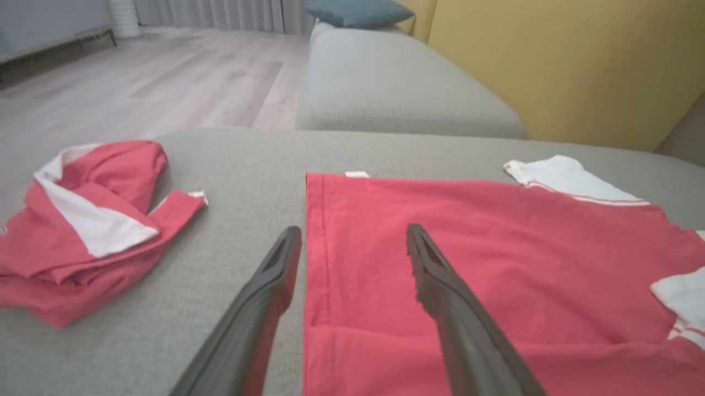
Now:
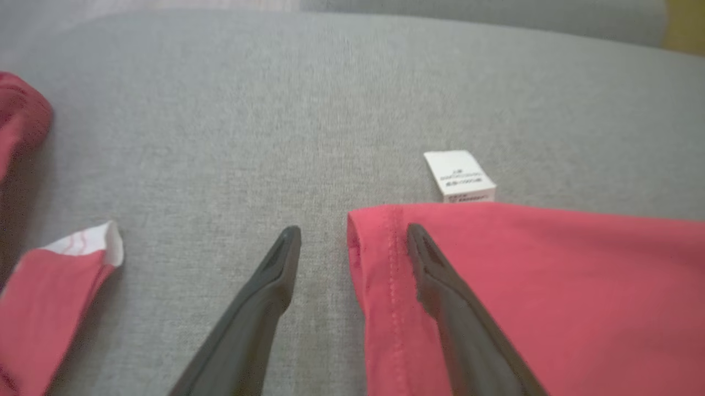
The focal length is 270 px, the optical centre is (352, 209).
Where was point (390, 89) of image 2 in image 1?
[332, 153]
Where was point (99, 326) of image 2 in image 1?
[194, 224]
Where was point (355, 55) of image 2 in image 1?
[317, 142]
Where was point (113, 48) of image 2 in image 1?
[198, 140]
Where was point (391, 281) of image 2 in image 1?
[321, 200]
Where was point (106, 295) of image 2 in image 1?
[198, 215]
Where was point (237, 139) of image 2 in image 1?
[260, 169]
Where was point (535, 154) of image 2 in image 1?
[398, 172]
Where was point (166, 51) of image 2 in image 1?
[225, 141]
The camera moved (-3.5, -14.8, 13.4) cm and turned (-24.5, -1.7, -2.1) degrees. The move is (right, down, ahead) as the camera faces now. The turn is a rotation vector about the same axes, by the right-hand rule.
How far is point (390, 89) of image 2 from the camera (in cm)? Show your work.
Same point in image 1: (332, 153)
Lens distortion: small
Without the rotation = (332, 153) rotated by (24.5, 1.7, 2.1) degrees = (342, 11)
Parallax in y = 11 - 89 = -78 px
Pixels from centre = 11 - 209 = -198 px
Depth = (focal length · move down - pixels from centre · move ahead) / parallax = (270 · (-14.8) - (-198) · 13.4) / (-78) = (-3996 - (-2653.2)) / (-78) = -1342.8 / (-78) = 17.2 cm
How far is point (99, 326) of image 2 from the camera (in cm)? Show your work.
Same point in image 1: (194, 224)
Lens distortion: too large to triangulate
Estimated depth ≈ 10.7 cm
